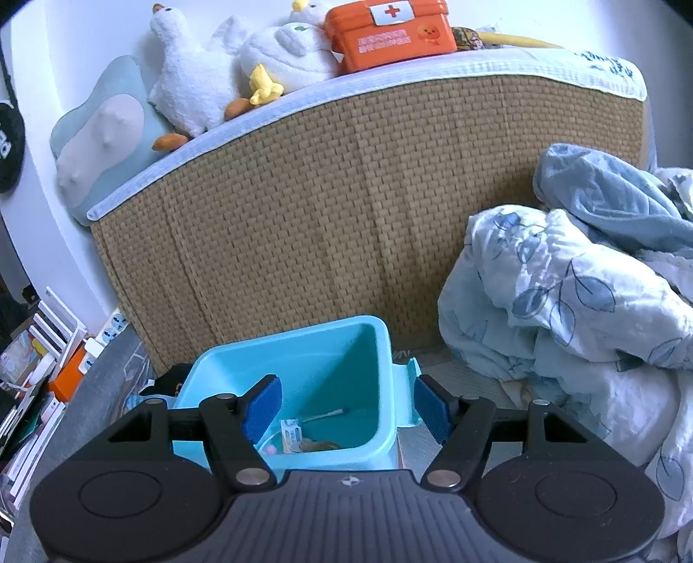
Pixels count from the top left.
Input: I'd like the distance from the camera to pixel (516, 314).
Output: Its depth is about 26 cm.
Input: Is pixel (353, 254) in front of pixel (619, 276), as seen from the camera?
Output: No
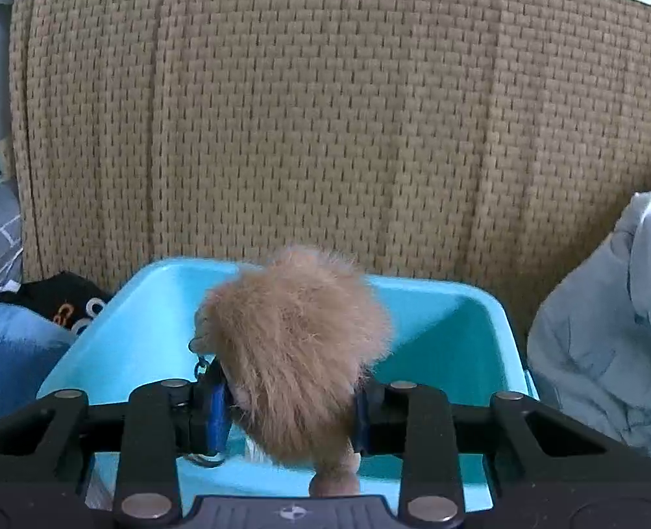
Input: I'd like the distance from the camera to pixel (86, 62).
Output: Its depth is about 43 cm.
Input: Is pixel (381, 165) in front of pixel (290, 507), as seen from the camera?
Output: No
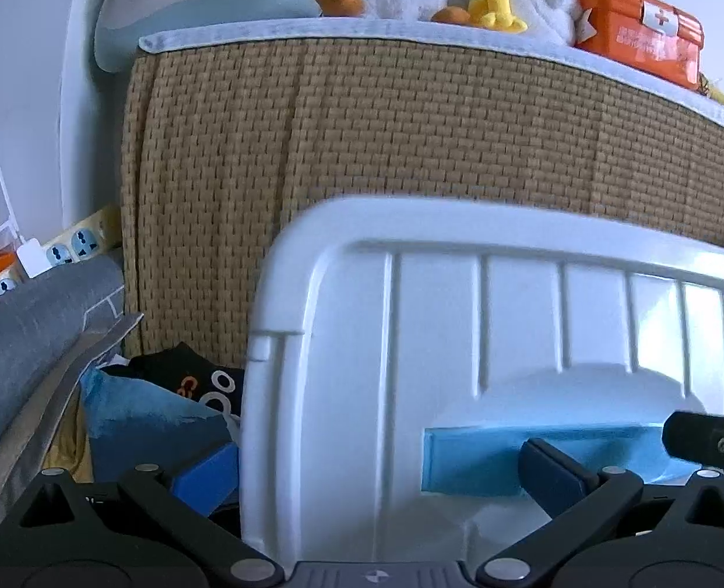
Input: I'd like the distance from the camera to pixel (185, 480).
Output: Its depth is about 9 cm.
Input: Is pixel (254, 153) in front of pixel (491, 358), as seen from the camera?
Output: No
